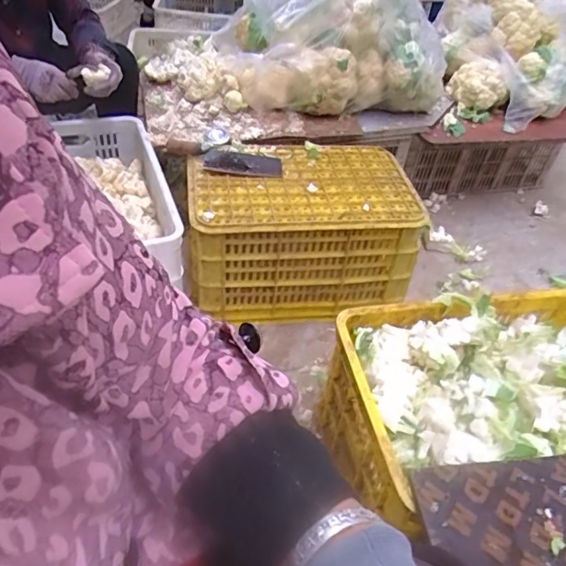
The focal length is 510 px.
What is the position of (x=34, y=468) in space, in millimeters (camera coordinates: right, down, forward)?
(-104, 78, 213)

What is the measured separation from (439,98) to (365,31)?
0.356 metres

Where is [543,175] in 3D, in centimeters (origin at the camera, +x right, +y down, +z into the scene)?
(90.5, -37.3, 178.6)

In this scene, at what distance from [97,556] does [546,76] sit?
174.9cm

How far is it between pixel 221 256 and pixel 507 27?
1.247 m

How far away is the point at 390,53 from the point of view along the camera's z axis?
134.1 centimetres

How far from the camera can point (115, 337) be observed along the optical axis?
284 mm

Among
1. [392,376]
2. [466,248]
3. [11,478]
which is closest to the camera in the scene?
[11,478]

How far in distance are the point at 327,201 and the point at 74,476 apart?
3.187ft

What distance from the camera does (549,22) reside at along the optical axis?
1.782m

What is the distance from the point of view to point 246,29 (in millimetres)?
1567

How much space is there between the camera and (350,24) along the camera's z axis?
4.256ft

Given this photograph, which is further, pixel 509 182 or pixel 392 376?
pixel 509 182

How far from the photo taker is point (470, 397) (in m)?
0.857

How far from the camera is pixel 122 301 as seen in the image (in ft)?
0.935

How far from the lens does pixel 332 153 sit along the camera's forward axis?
1.288 m

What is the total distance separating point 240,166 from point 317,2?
2.112ft

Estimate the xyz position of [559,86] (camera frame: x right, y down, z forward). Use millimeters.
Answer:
(857, -610, 1594)

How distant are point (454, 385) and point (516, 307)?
10.28 inches

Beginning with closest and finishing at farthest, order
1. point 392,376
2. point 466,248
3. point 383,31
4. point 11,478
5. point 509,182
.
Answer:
point 11,478, point 392,376, point 383,31, point 466,248, point 509,182

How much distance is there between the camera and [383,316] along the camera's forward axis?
917 millimetres

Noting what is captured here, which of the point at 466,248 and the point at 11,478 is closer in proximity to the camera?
the point at 11,478

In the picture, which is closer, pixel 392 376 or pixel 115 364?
pixel 115 364
